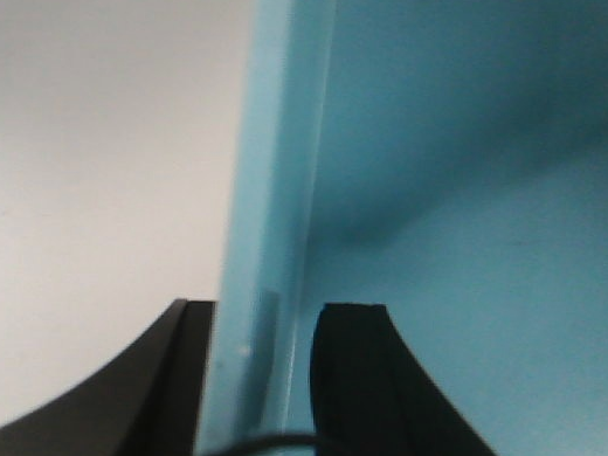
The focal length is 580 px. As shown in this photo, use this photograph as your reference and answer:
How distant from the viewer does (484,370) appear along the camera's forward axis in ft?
0.549

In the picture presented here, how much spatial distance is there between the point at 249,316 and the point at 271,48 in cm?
10.2

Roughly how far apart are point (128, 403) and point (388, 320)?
5.1cm

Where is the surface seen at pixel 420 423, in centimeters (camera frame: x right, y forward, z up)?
(1.6, 8.0, -2.7)

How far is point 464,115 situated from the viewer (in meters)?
0.167

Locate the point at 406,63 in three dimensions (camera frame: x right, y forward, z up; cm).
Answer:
(3.0, 16.8, 4.8)

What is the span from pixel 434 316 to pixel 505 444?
4.1cm

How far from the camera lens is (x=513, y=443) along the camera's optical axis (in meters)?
0.167

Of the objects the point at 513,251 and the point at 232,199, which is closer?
the point at 513,251

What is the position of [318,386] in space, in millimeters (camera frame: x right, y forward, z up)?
(2, 100, -27)

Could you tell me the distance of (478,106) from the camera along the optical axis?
166 mm

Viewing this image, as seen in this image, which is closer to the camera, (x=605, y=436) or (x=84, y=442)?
(x=84, y=442)

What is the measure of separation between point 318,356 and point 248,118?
4.68 inches

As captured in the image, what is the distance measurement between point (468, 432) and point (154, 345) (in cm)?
4.8

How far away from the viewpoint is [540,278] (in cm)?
16.6

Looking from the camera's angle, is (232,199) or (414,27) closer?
(414,27)

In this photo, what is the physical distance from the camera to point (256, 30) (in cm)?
21.3

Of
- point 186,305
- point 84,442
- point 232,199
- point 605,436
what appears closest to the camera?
point 84,442

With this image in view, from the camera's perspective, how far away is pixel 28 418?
0.230 ft

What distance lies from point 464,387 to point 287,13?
0.415ft

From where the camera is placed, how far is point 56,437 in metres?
0.065

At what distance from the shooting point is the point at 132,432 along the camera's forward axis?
6.8 centimetres

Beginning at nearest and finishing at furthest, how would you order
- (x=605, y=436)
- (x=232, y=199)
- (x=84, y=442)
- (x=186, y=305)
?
1. (x=84, y=442)
2. (x=186, y=305)
3. (x=605, y=436)
4. (x=232, y=199)
